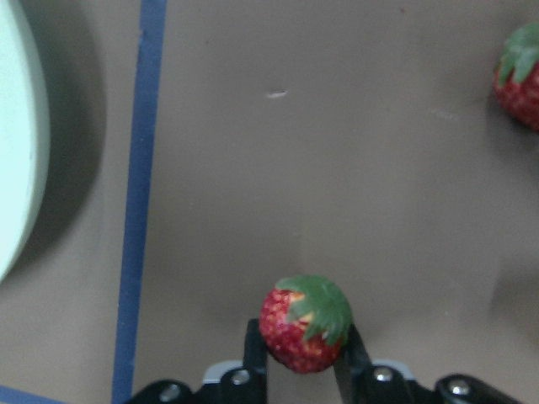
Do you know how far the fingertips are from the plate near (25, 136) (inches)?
Around 5.1 in, I'd say.
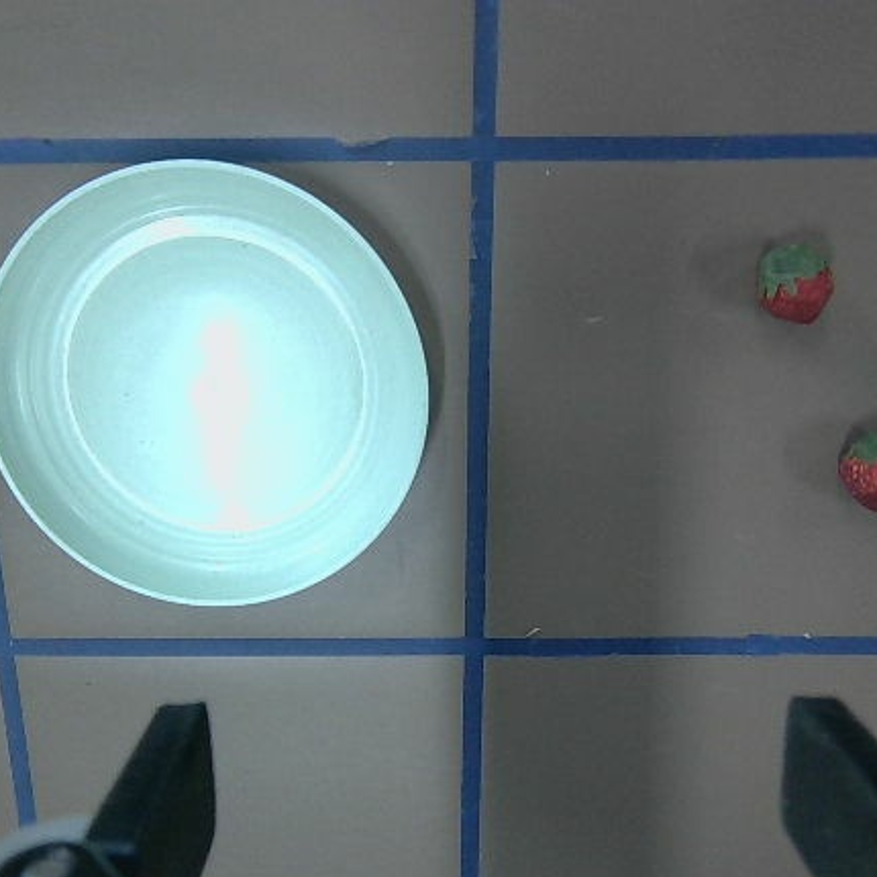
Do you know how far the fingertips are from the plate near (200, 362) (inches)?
Around 12.3 in, I'd say.
